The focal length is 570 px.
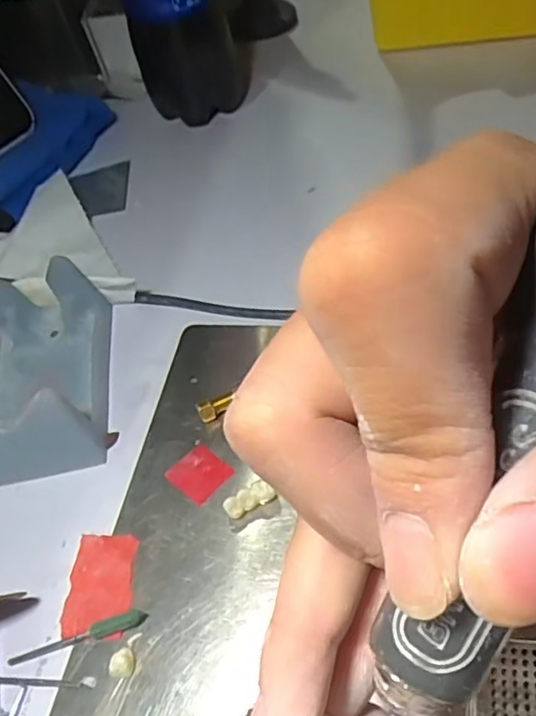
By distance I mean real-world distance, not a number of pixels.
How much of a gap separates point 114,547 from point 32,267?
0.208 meters

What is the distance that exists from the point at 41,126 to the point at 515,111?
337 mm

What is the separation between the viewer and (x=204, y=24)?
419 millimetres

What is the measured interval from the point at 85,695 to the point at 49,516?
8.1 centimetres

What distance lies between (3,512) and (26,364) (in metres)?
0.081

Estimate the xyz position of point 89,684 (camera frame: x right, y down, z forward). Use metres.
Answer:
(-0.067, 0.122, 0.207)

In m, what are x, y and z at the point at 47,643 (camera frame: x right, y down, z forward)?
(-0.086, 0.113, 0.221)

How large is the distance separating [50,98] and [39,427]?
0.310 metres

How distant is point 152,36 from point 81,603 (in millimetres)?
363

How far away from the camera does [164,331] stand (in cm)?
32.3

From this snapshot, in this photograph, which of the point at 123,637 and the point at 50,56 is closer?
the point at 123,637

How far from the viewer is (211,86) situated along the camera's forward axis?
0.449 m

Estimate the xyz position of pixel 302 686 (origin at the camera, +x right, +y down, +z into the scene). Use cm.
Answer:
(0.6, 5.9, 9.5)

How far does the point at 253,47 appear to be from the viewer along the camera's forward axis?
0.525 meters

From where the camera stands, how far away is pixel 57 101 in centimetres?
46.9

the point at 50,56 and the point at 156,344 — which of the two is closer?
the point at 156,344

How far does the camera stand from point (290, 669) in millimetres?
97

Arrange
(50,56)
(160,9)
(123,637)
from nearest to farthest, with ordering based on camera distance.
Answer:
(123,637)
(160,9)
(50,56)

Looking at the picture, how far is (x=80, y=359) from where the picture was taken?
308mm

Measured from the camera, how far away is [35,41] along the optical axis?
504mm

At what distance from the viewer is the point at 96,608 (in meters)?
0.224

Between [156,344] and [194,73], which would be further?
[194,73]

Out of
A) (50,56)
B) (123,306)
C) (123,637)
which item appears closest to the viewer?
(123,637)
